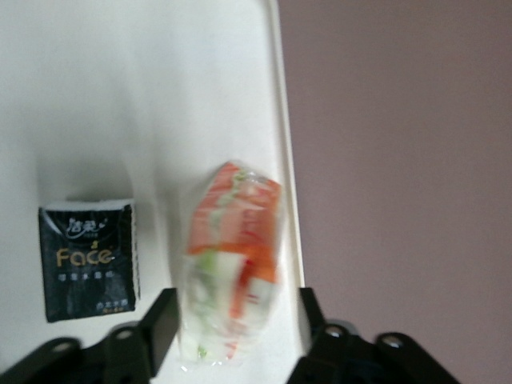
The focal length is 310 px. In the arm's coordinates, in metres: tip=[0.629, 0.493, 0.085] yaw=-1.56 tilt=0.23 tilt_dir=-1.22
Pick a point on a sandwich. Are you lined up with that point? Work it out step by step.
Sandwich: at (232, 268)
Spot straight below the gripper: (240, 298)
Gap right in the image ≈ -0.004 m
Gap up in the image ≈ 0.018 m
Image right, in the arm's axes = (cos(yaw), sin(yaw)) = (cos(-1.56), sin(-1.56)) = (0.011, -1.000)
Image up, in the arm's axes = (-sin(yaw), cos(yaw)) = (1.000, 0.011)
Move = gap right · image right + gap up · image up = -0.004 · (0.011, -1.000) + 0.018 · (1.000, 0.011) = (0.018, 0.004) m
Target = tip + move = (0.629, 0.493) + (0.018, 0.004) = (0.647, 0.497) m
Distance to move = √(0.018² + 0.004²) = 0.018 m
Lined up (within 0.02 m)? 0.018 < 0.02, so yes
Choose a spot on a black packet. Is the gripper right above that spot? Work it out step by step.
Black packet: at (88, 261)
Spot straight below the gripper: (240, 298)
Gap right in the image ≈ -0.087 m
Gap up in the image ≈ 0.010 m
Image right, in the arm's axes = (cos(yaw), sin(yaw)) = (cos(-1.56), sin(-1.56)) = (0.011, -1.000)
Image up, in the arm's axes = (-sin(yaw), cos(yaw)) = (1.000, 0.011)
Move = gap right · image right + gap up · image up = -0.087 · (0.011, -1.000) + 0.010 · (1.000, 0.011) = (0.009, 0.087) m
Target = tip + move = (0.629, 0.493) + (0.009, 0.087) = (0.638, 0.580) m
Distance to move = √(0.009² + 0.087²) = 0.087 m
Lined up (within 0.02 m)? 0.087 ≥ 0.02, so no
